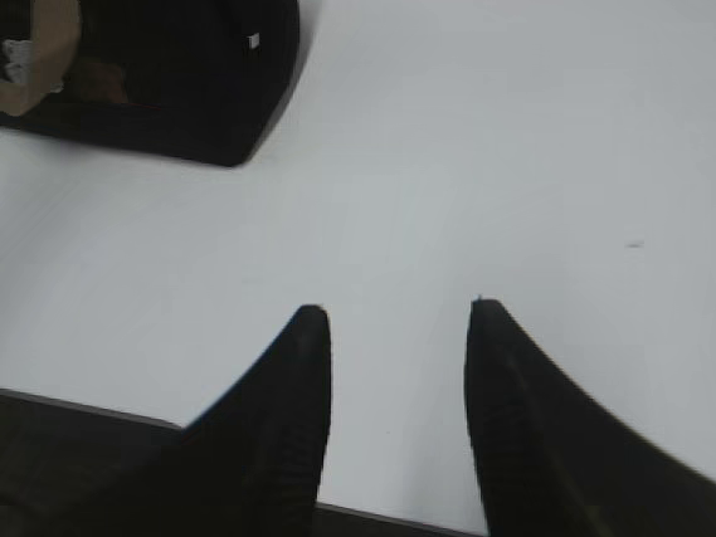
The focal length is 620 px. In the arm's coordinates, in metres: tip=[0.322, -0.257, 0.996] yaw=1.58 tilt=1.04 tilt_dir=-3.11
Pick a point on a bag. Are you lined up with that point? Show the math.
Bag: pixel (190, 54)
Spot straight below the gripper: (406, 528)
Error right in the picture ≈ -0.122 m
Error up in the picture ≈ 0.245 m
Picture right, in the arm's axes = (cos(yaw), sin(yaw)) = (cos(1.58), sin(1.58)) = (-0.009, 1.000)
Picture up, in the arm's axes = (-sin(yaw), cos(yaw)) = (-1.000, -0.009)
Move = error right × picture right + error up × picture up = -0.122 × (-0.009, 1.000) + 0.245 × (-1.000, -0.009) = (-0.244, -0.124) m
Goal = tip + move = (0.322, -0.257) + (-0.244, -0.124) = (0.078, -0.381) m
Distance to move = √((-0.244)² + (-0.124)²) = 0.274 m
Lined up (within 0.02 m)? 0.274 ≥ 0.02, so no
